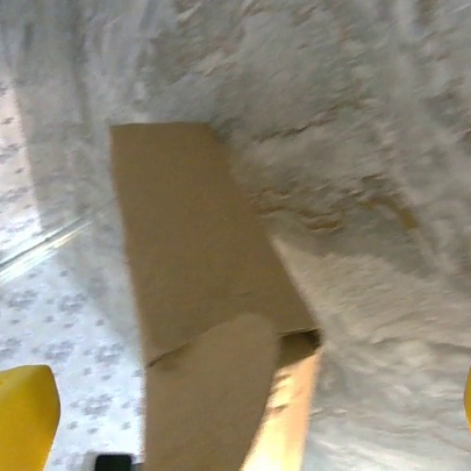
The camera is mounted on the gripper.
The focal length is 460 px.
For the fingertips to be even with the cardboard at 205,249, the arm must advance 7.7 cm.
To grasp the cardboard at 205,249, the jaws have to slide left.
